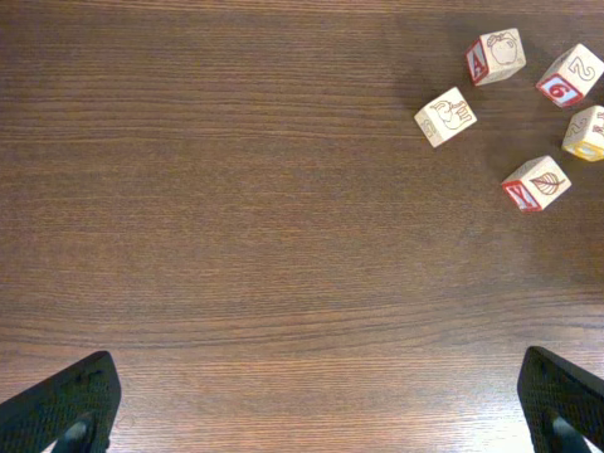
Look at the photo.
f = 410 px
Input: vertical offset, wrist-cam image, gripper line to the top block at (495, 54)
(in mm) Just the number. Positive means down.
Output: -54
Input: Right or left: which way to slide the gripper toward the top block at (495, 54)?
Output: right
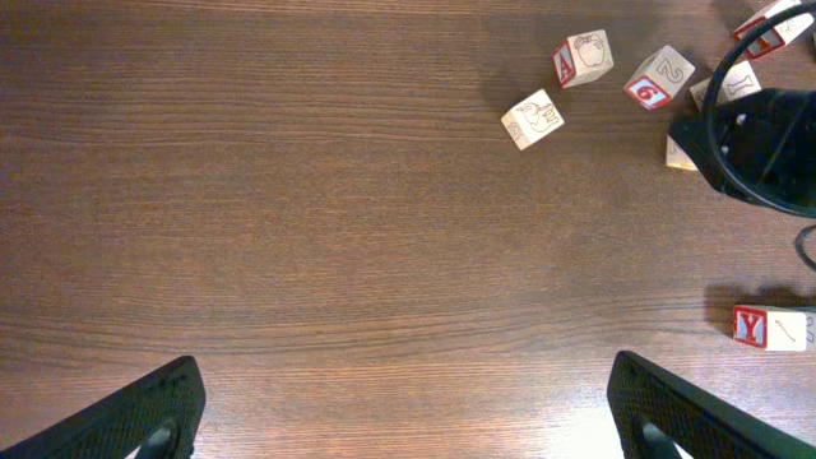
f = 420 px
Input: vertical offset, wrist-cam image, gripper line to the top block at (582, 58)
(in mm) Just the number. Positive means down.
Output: -53
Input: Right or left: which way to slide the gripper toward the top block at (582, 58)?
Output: right
